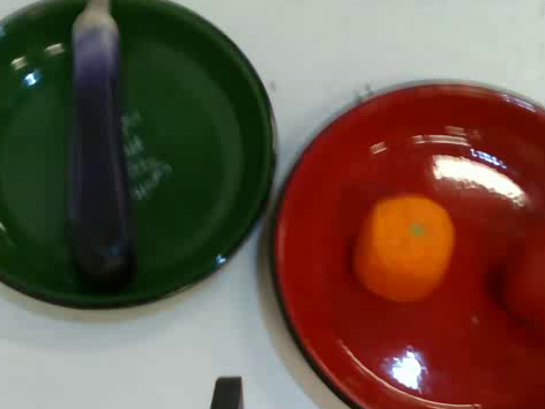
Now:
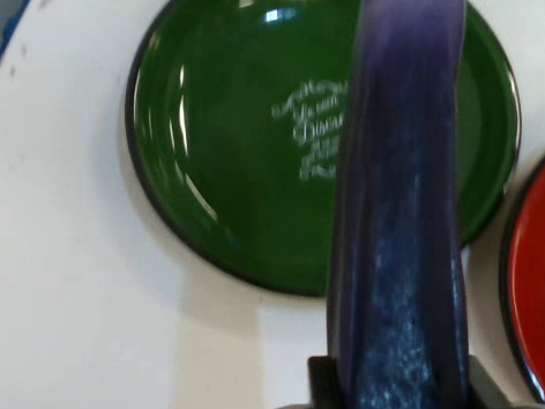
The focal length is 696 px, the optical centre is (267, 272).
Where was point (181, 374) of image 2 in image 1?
[8, 393]
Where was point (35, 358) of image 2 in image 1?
out of view
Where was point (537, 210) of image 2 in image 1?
[300, 206]
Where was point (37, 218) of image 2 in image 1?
out of view
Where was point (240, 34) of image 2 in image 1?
[33, 87]
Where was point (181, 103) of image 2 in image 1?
out of view
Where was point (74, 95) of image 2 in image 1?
out of view
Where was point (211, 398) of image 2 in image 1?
out of view
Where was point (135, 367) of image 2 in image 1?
out of view
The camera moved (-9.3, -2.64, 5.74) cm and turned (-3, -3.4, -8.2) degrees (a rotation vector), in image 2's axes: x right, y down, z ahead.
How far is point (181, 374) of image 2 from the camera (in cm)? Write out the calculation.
Same point in image 1: (8, 393)
Lens distortion: small
With the camera's turn undone = (8, 393) rotated by (3, 3.4, 8.2) degrees = (44, 320)
Shift in x = 44 - 181 = -137 px
Pixels from centre = 44 - 267 = -223 px
Depth = (focal length · move right - pixels from centre · move ahead) / shift = (696 · (-9.3) - (-223) · 5.74) / (-137) = (-6472.8 - (-1280.02)) / (-137) = -5192.78 / (-137) = 37.9 cm
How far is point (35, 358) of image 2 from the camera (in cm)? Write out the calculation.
Same point in image 1: out of view, so can't triangulate
Depth ≈ 38.6 cm
